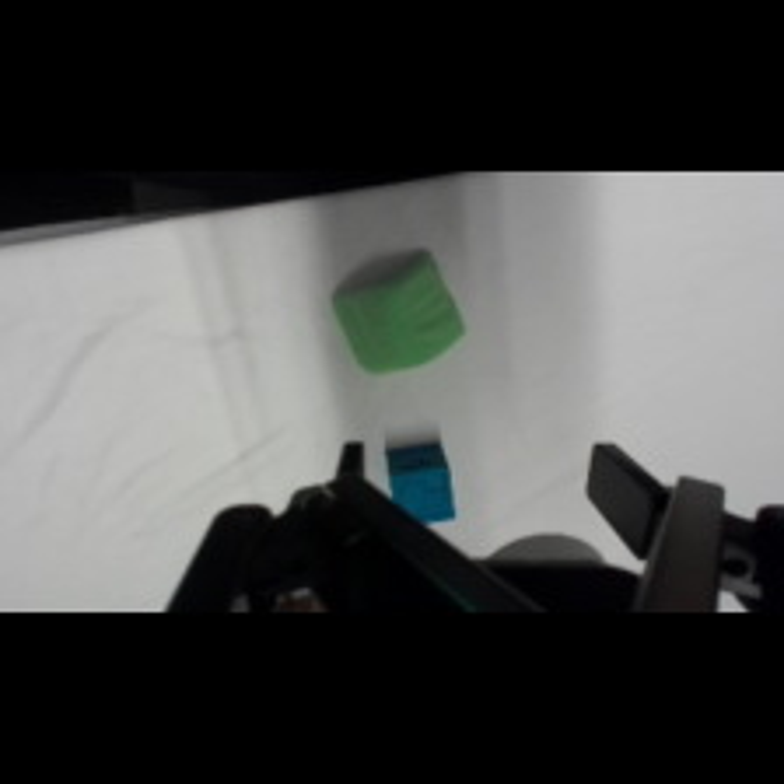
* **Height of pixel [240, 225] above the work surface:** 0.00 m
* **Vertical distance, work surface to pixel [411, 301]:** 0.04 m
